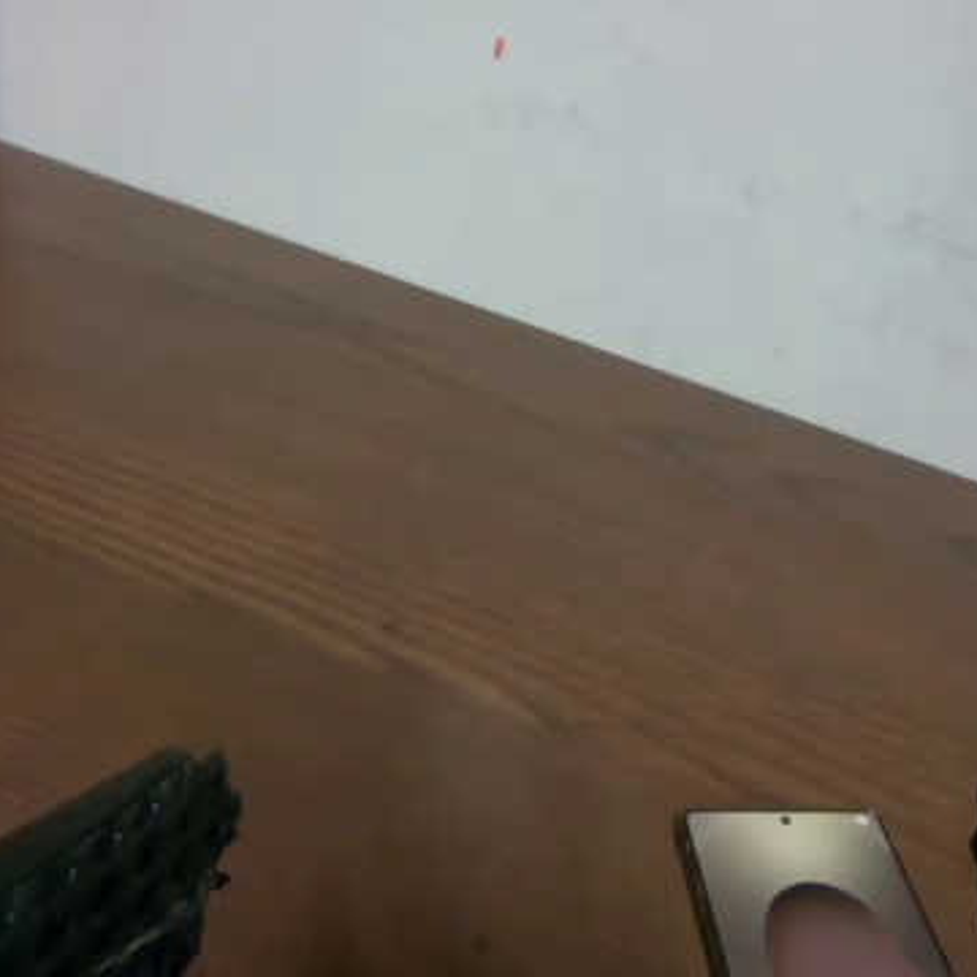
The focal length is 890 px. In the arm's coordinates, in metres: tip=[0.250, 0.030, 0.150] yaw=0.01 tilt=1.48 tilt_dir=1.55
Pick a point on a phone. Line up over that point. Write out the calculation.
Phone: pixel (801, 894)
Going straight down, the gripper lands: below the image
Error right in the image ~ 0.111 m
Error up in the image ~ 0.108 m
Image right, in the arm's axes = (cos(yaw), sin(yaw)) = (cos(0.01), sin(0.01)) = (1.000, 0.010)
Image up, in the arm's axes = (-sin(yaw), cos(yaw)) = (-0.010, 1.000)
Move = error right * image right + error up * image up = 0.111 * (1.000, 0.010) + 0.108 * (-0.010, 1.000) = (0.110, 0.109) m
Target = tip + move = (0.250, 0.030) + (0.110, 0.109) = (0.360, 0.139) m
Length of the move = sqrt(0.110**2 + 0.109**2) = 0.155 m
Lined up already (within 0.02 m)? 0.155 >= 0.02, so no
